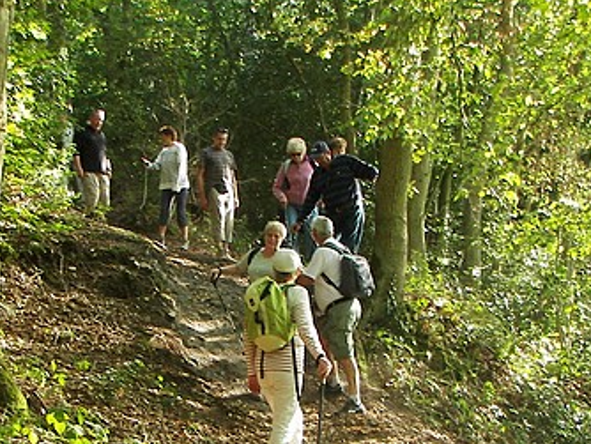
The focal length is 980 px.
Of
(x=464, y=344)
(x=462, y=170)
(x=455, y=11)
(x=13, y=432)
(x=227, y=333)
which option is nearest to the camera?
(x=13, y=432)

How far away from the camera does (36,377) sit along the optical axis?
9.45 meters

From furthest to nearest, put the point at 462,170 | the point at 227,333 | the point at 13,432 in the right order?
the point at 462,170 > the point at 227,333 > the point at 13,432

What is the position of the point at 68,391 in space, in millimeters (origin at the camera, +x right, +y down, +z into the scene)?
(-2318, 1732, 9767)

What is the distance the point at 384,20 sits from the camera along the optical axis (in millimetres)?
10043

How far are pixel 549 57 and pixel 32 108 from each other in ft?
28.3

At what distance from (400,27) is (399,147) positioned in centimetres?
512

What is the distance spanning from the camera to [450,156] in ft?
55.0

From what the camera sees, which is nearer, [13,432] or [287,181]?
[13,432]

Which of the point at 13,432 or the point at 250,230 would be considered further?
the point at 250,230

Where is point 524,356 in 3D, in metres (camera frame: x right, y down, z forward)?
(4.02, 2.38, 17.54)

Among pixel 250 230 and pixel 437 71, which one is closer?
pixel 437 71

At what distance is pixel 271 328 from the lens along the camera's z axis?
8.76m

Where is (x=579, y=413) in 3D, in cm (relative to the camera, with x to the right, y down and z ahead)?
(476, 323, 1675)

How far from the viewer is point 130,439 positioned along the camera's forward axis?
914cm

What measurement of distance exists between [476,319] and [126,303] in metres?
6.99

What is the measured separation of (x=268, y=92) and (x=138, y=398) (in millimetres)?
17390

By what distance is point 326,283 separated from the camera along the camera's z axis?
37.0ft

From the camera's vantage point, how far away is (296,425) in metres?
8.99

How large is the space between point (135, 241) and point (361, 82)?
12215 millimetres

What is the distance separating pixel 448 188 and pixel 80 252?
1356 cm

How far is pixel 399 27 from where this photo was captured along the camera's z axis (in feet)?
32.4

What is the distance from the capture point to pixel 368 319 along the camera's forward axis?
14781 mm
